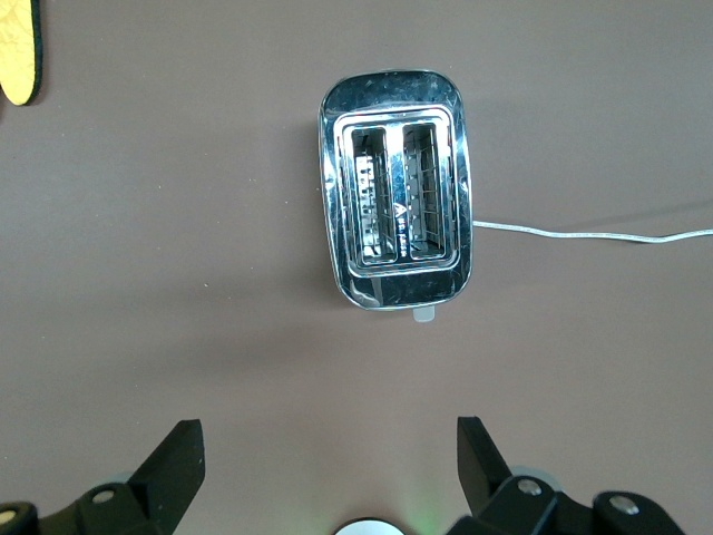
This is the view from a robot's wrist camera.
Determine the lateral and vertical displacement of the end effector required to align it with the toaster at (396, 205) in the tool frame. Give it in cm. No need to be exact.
right by 5 cm and up by 9 cm
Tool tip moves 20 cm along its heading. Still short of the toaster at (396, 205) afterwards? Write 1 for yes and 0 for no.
1
